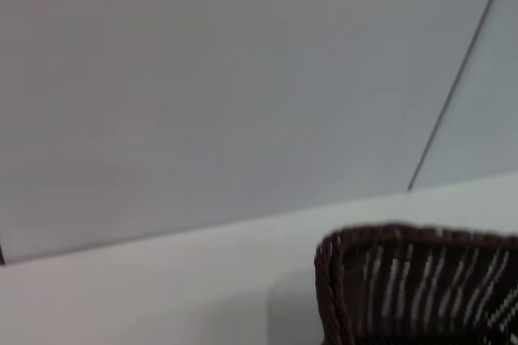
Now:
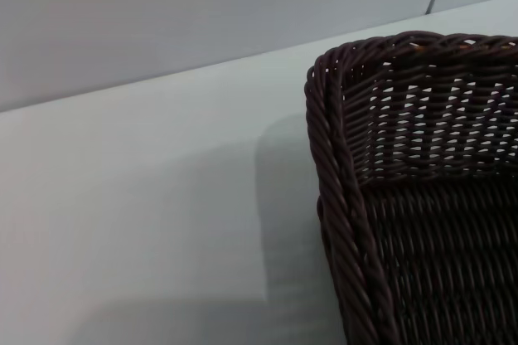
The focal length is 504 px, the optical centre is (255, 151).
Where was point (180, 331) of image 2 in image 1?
out of view
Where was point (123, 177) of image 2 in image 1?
[152, 318]
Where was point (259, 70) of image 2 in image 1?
[270, 228]
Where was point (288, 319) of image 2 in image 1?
out of view
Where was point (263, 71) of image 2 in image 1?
[273, 229]
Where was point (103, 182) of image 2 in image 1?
[134, 321]
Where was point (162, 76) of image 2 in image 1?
[189, 229]
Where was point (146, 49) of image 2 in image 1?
[181, 207]
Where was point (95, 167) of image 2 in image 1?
[128, 307]
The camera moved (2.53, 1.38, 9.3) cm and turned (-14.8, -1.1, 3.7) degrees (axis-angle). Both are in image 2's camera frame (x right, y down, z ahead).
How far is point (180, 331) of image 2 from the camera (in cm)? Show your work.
Match in image 1: out of view, so can't triangulate
Estimated depth ≈ 33.1 cm
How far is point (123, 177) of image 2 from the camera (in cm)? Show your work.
Match in image 1: (152, 318)
Lens distortion: small
Without the rotation = (152, 318) rotated by (14.8, 1.1, -3.7) degrees = (173, 187)
Shift in x = 173 − 123 = 50 px
Pixels from centre = 173 − 255 = -82 px
Depth = (focal length × move right − pixels from centre × move ahead) ÷ shift = (504 × 2.53 − (-82) × 9.3) ÷ 50 = (1275.12 − (-762.6)) ÷ 50 = 2037.72 ÷ 50 = 40.8 cm
